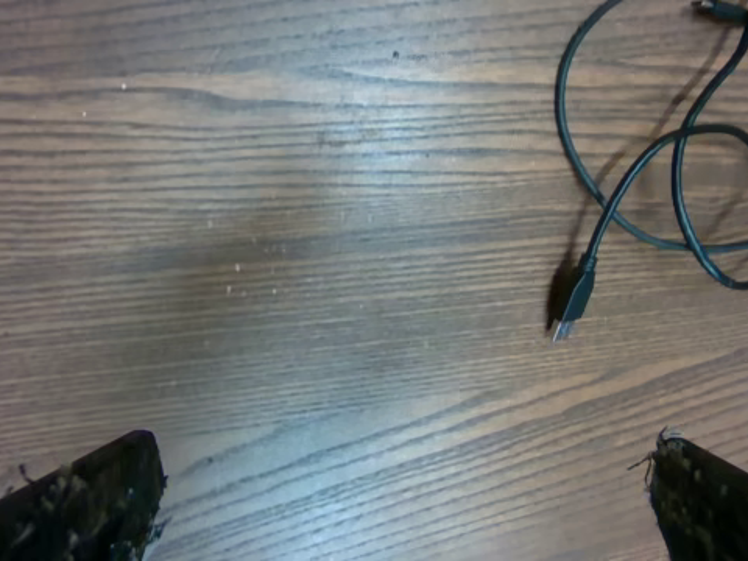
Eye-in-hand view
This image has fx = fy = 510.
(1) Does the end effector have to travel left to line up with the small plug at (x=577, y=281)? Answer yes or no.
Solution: No
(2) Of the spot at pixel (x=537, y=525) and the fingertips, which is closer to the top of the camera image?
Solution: The fingertips
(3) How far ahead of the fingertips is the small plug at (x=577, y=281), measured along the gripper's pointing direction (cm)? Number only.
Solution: 15.5
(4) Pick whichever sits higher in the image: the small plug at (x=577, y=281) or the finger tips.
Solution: The small plug at (x=577, y=281)
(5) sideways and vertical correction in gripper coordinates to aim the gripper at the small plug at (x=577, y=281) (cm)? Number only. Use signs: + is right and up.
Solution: (8.3, -3.9)
